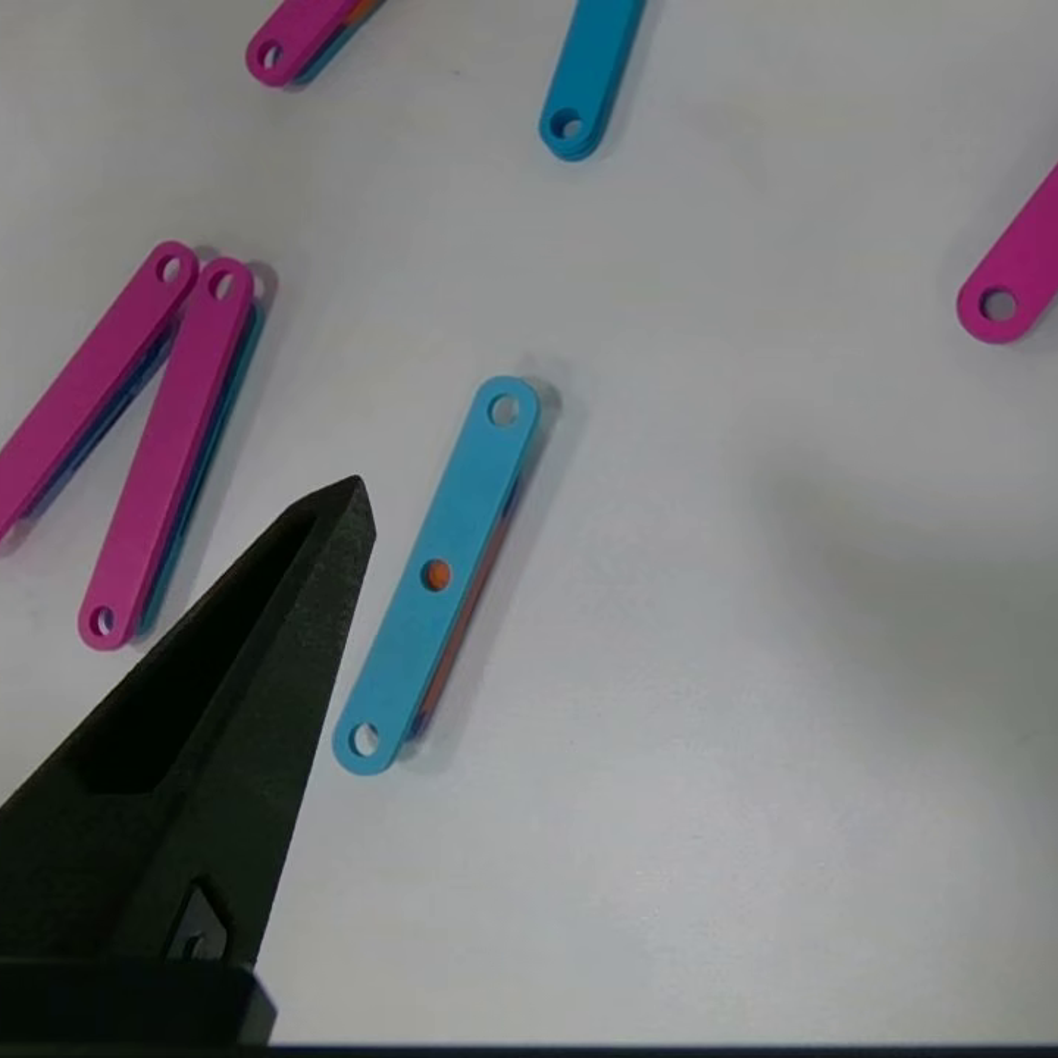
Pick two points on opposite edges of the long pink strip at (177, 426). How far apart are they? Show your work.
Physical span ≈ 12.8 cm
Edges: (100, 649), (235, 262)
Span in pixels = √((235 − 100)² + (649 − 262)²) = 410 px
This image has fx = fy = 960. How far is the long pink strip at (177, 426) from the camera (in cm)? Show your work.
Depth = focal length × physical span ÷ span in pixels = 960 × 12.8 ÷ 410 = 30.0 cm
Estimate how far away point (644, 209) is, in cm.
27.8
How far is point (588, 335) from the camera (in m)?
0.278
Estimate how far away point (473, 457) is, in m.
0.269
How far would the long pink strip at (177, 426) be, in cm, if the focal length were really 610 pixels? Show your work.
Depth = focal length × physical span ÷ span in pixels = 610 × 12.8 ÷ 410 = 19.0 cm
